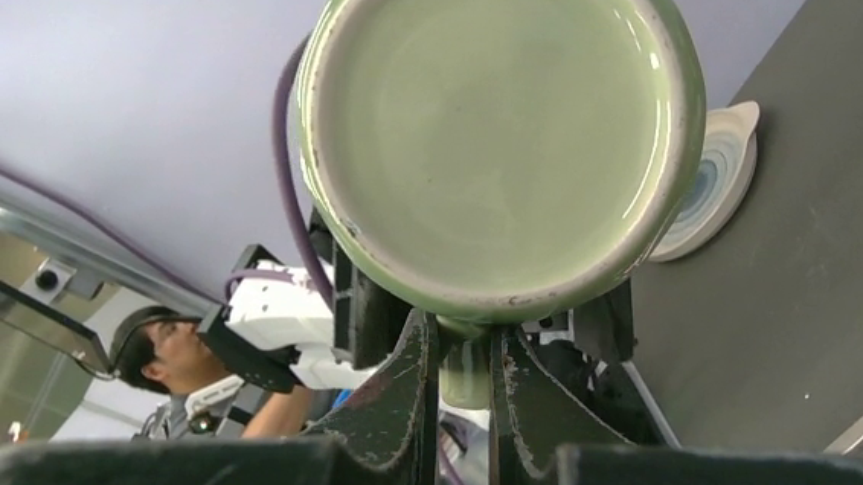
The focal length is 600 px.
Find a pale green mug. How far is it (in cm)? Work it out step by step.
Position in the image: (503, 87)
Opposite edges: (305, 177), (694, 54)
Span in pixels = sqrt((694 - 305)^2 + (177 - 54)^2) = 408 px
Physical span: about 7.5 cm
Depth = focal length * physical span / span in pixels = 600 * 7.5 / 408 = 11.0 cm
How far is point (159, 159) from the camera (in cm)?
71.8
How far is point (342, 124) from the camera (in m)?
0.110
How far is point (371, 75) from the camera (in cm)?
11.0
